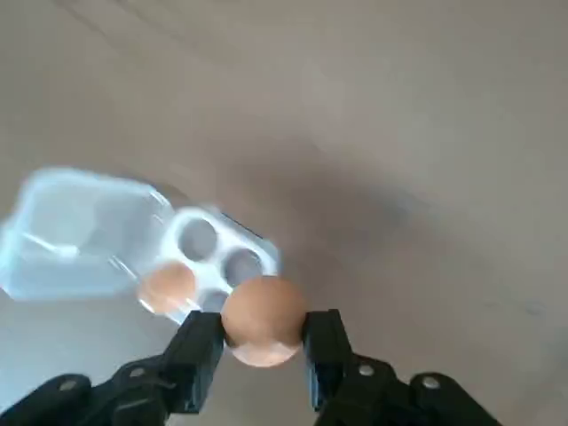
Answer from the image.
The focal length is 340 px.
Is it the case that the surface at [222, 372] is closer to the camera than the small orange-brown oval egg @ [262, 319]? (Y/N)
N
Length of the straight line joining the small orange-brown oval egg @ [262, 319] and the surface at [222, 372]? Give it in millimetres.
266 millimetres
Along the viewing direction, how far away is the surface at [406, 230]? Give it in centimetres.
30 centimetres
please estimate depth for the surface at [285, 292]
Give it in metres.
0.13 metres
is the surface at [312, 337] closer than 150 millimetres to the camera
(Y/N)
Y
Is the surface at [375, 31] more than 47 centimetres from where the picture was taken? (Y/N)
N
